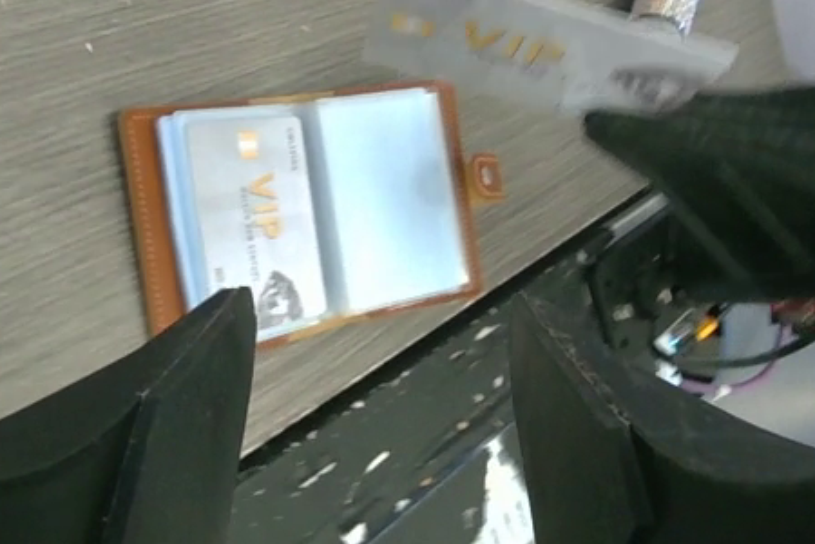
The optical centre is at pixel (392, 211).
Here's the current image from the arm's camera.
(1) In the camera's frame, with x forward, y left, z up, what is the (x, y, z) position of the exposed credit card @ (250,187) in cm?
Solution: (31.7, 5.8, 1.0)
